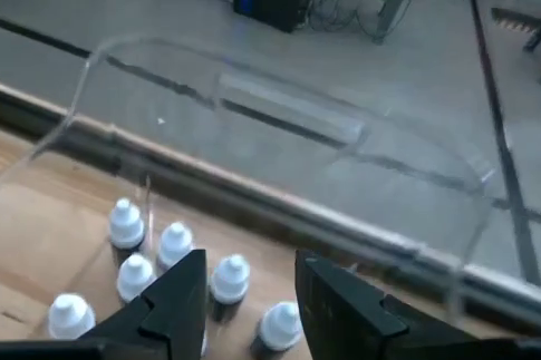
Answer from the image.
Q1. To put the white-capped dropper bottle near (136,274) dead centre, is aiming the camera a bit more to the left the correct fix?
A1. yes

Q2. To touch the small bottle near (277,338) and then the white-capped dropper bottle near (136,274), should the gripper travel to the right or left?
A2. left

